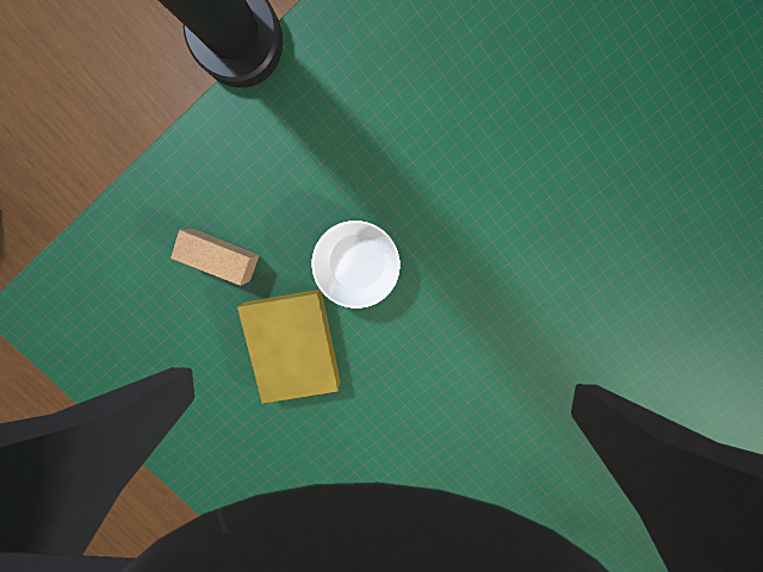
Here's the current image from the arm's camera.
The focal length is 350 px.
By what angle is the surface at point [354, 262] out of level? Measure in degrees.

0

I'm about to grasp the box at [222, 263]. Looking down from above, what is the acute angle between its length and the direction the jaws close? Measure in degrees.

21

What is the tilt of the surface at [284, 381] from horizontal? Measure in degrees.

0

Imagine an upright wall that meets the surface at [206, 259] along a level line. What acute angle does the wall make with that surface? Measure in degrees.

90

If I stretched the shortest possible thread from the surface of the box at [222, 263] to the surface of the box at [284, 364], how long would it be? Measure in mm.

23

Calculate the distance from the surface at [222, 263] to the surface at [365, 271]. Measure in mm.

150

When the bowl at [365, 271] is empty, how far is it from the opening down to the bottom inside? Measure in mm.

27

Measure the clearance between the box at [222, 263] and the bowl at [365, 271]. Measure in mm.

65

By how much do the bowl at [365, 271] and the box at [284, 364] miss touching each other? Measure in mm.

8

